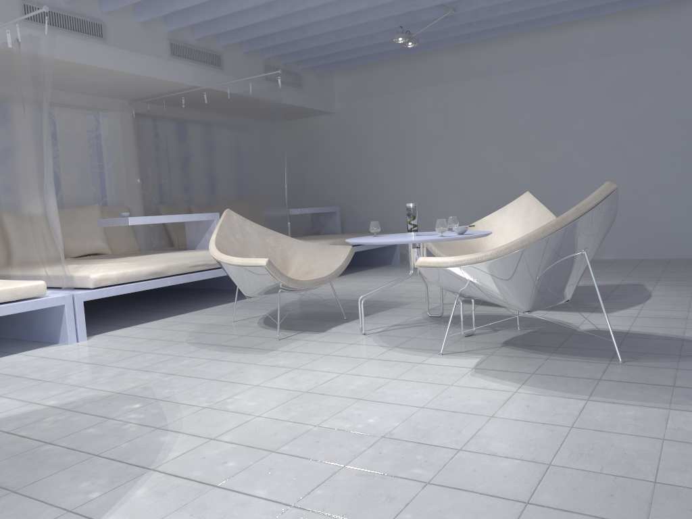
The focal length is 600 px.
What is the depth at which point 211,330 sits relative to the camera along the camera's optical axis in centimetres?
378

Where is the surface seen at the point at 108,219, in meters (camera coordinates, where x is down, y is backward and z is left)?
(-0.33, -5.06, 2.01)

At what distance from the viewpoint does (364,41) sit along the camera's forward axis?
645 centimetres

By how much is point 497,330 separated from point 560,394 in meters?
1.11

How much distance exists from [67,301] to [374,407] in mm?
2306

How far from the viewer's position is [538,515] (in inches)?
52.8

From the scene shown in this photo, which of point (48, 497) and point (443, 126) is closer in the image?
point (48, 497)

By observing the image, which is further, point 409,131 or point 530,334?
point 409,131

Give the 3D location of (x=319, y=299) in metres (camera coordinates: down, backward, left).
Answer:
(0.32, -4.84, 0.22)

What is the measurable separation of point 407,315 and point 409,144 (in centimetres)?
411

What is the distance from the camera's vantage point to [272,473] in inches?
64.7

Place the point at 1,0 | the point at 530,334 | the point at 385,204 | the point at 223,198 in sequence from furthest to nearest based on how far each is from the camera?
the point at 385,204, the point at 223,198, the point at 1,0, the point at 530,334

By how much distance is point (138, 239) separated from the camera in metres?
6.50

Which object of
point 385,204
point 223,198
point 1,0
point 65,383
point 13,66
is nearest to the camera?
point 65,383

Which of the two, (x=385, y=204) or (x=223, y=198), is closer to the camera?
(x=223, y=198)

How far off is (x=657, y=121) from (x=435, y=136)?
7.97 feet

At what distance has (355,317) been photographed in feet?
12.9

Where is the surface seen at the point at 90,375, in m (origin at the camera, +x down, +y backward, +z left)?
(0.55, -2.83, 1.21)

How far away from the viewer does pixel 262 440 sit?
189 centimetres

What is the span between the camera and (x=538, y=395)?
7.06ft

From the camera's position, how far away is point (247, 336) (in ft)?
11.6

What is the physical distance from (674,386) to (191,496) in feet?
5.59

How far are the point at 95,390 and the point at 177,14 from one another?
4.05 meters
